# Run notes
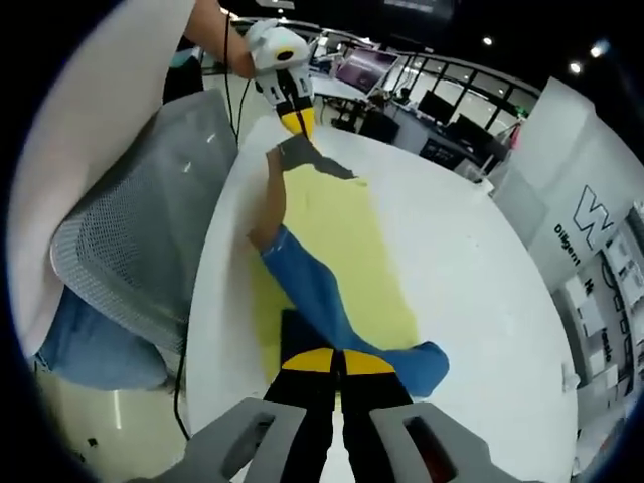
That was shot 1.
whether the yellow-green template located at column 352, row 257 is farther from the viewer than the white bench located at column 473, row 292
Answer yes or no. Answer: No.
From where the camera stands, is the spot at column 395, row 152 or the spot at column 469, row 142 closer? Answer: Comparing how far the spot at column 395, row 152 and the spot at column 469, row 142 are from the camera, the nearer is the spot at column 395, row 152.
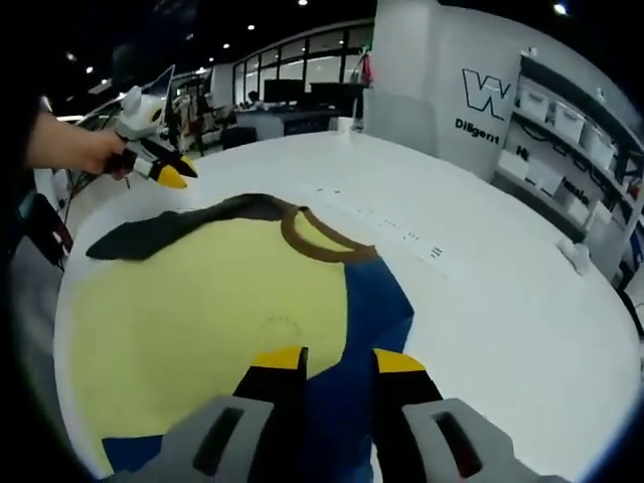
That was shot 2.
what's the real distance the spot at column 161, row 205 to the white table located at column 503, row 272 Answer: From the spot at column 161, row 205 to the white table located at column 503, row 272 it is 628 mm.
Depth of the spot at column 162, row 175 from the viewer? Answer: The spot at column 162, row 175 sits 223 mm from the camera.
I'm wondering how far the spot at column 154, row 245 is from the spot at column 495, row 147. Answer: Measured point to point, the spot at column 495, row 147 and the spot at column 154, row 245 are 2556 mm apart.
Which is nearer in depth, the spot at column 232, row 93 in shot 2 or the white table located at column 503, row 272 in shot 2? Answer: Between the white table located at column 503, row 272 in shot 2 and the spot at column 232, row 93 in shot 2, the nearer to the camera turns out to be the white table located at column 503, row 272 in shot 2.
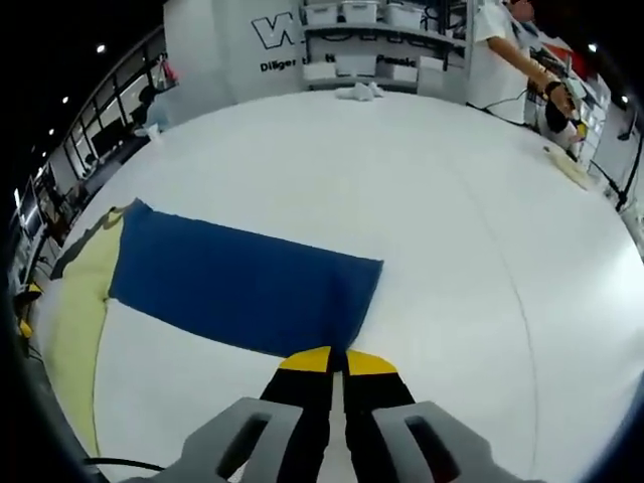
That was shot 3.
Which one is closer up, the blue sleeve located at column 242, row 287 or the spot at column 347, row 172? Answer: Between the blue sleeve located at column 242, row 287 and the spot at column 347, row 172, the one that comes first in depth is the blue sleeve located at column 242, row 287.
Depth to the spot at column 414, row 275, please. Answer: Looking through the camera, the spot at column 414, row 275 is about 161 mm away.
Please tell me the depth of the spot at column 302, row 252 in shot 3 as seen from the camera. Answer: From where the picture was taken, the spot at column 302, row 252 in shot 3 is about 176 mm away.
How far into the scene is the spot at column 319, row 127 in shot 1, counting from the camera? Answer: The spot at column 319, row 127 in shot 1 has a depth from the camera of 640 mm.
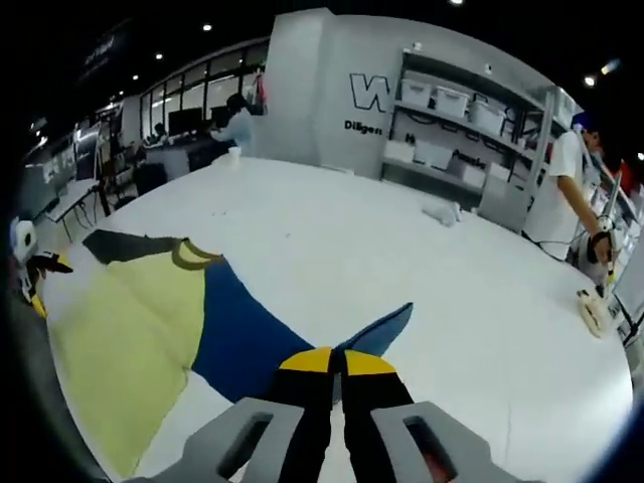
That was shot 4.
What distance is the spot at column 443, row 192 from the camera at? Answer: The range from the camera to the spot at column 443, row 192 is 2151 mm.
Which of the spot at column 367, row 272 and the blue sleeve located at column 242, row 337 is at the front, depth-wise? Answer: The spot at column 367, row 272 and the blue sleeve located at column 242, row 337 differ in depth, and the closer of them is the blue sleeve located at column 242, row 337.
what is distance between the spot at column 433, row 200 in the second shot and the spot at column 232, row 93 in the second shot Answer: As the crow flies, the spot at column 433, row 200 in the second shot to the spot at column 232, row 93 in the second shot is 6259 mm.
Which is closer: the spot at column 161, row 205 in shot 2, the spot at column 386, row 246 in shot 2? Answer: Looking at the spot at column 161, row 205 in shot 2 and the spot at column 386, row 246 in shot 2, the camera sits closer to the spot at column 386, row 246 in shot 2.
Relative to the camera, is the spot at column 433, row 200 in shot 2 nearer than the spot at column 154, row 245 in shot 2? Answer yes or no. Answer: No.
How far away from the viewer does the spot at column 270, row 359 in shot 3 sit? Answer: Along the camera's viewing axis, the spot at column 270, row 359 in shot 3 is 125 mm out.
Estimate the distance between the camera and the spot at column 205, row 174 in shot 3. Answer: The distance from the camera to the spot at column 205, row 174 in shot 3 is 292 mm.
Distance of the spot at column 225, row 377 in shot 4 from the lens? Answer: The spot at column 225, row 377 in shot 4 has a depth from the camera of 198 mm.
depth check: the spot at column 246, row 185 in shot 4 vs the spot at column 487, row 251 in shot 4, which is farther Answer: In terms of distance to the camera, between the spot at column 246, row 185 in shot 4 and the spot at column 487, row 251 in shot 4 the larger belongs to the spot at column 246, row 185 in shot 4.
